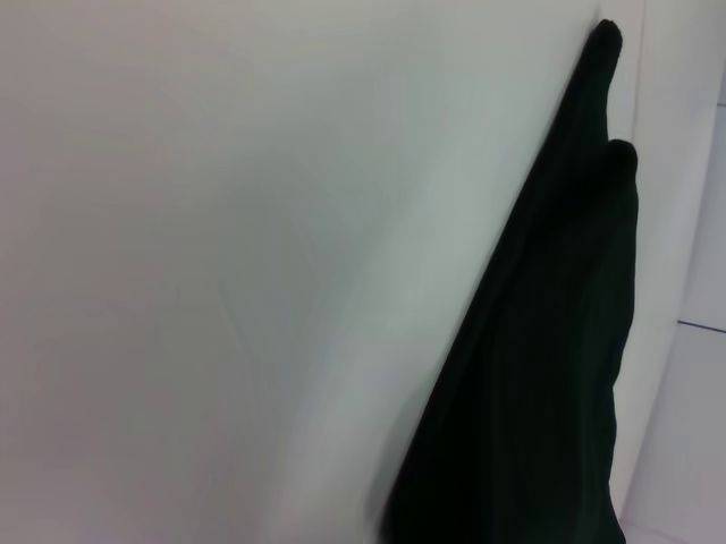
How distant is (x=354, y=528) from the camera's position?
6.50 inches

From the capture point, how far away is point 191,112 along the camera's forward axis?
0.298ft

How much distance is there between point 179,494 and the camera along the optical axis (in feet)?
0.343

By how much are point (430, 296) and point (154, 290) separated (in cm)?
9.8

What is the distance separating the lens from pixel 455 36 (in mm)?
159

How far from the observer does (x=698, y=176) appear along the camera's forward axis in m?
0.883

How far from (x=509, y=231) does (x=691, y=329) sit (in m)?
1.079

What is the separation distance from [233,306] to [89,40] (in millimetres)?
44

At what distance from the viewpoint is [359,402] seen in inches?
6.01

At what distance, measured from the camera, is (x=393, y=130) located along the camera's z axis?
14.0 cm

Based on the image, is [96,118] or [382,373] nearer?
[96,118]

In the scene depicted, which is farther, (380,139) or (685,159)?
(685,159)

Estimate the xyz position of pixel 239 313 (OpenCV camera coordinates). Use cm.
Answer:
(-1.8, 0.6, 10.8)

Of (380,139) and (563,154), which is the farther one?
(563,154)

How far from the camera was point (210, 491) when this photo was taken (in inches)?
4.37

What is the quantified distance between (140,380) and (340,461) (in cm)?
6.9

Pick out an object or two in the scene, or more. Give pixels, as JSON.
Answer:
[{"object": "black shirt", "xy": [545, 375]}]

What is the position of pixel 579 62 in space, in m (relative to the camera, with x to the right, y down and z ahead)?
(0.085, -0.081, 0.264)
